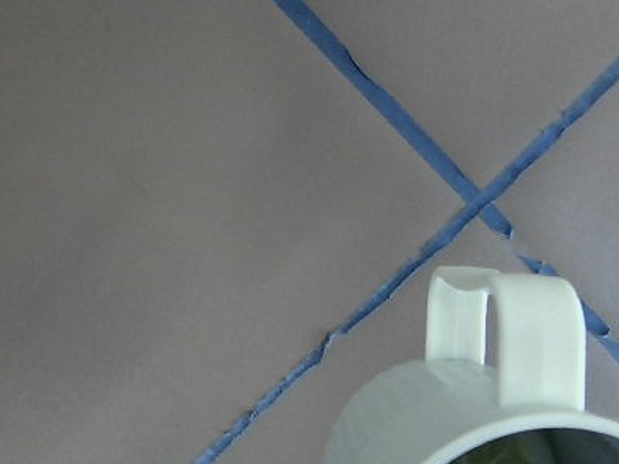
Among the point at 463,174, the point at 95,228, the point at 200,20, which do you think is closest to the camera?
the point at 200,20

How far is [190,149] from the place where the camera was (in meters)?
0.348

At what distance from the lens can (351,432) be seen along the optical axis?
20.3 centimetres

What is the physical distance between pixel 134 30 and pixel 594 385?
335mm

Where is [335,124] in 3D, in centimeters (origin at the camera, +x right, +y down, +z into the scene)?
(1.3, -5.3, 35.7)

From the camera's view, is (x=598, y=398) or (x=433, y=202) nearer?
(x=433, y=202)

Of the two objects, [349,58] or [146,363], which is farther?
[146,363]

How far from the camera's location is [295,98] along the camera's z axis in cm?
34.9

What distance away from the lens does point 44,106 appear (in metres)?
0.329

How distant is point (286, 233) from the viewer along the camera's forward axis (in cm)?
37.2

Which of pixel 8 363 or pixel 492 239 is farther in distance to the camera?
pixel 492 239

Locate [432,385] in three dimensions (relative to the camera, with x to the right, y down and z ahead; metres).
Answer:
(0.032, 0.041, 0.193)

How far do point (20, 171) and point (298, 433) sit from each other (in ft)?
0.687

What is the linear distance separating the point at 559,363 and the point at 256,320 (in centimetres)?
23.4

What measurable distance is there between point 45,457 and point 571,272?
1.011 ft

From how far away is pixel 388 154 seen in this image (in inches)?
14.49

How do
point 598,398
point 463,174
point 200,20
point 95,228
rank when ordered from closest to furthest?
point 200,20, point 95,228, point 463,174, point 598,398

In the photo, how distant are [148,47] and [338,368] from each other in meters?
0.201

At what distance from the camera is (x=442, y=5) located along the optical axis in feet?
1.139

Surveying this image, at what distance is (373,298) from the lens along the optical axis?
1.294ft

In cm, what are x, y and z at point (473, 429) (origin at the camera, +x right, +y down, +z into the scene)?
(3.5, 4.2, 15.7)

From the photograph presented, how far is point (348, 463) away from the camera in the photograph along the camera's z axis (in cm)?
19.1
